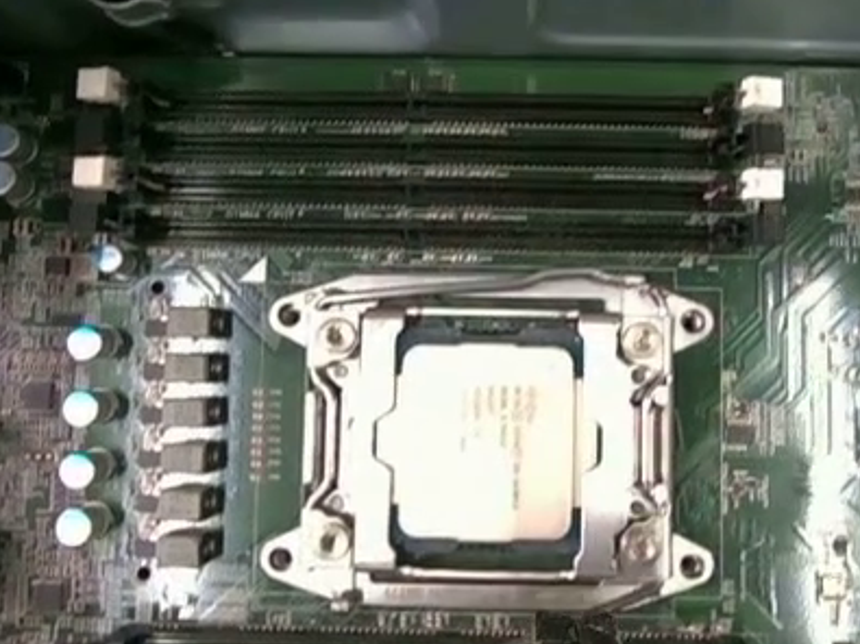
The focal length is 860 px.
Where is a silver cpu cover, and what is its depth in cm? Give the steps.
Location: (490, 412)
Endpoints: (305, 440), (671, 440)
Size in pixels = 671 - 305 = 366 px
Physical size ≈ 8.2 cm
Distance = focal length * physical size / size in pixels = 860 * 8.2 / 366 = 19.3 cm
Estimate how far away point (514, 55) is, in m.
0.21
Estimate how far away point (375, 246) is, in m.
0.20
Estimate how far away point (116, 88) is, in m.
0.19
